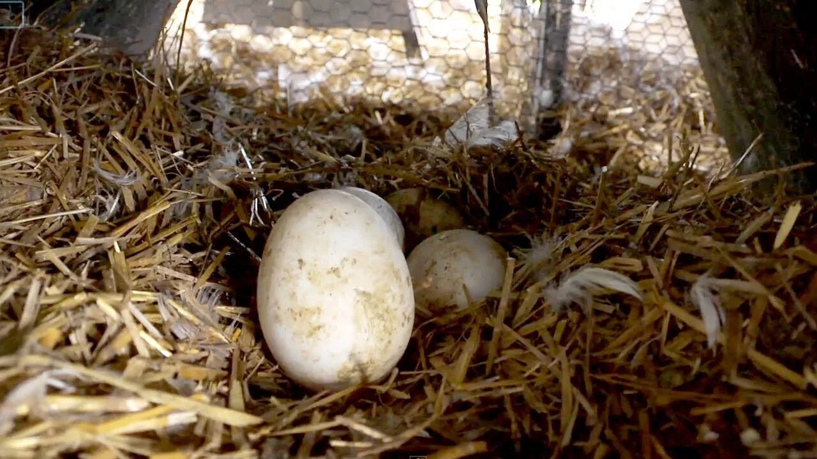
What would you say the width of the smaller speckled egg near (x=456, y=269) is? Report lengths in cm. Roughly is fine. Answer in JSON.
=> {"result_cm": 5}
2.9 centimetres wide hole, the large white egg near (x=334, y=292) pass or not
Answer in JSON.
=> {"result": false}
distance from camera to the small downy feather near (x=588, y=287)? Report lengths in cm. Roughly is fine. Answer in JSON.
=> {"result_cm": 36}
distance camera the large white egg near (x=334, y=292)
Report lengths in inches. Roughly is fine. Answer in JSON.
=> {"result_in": 14}
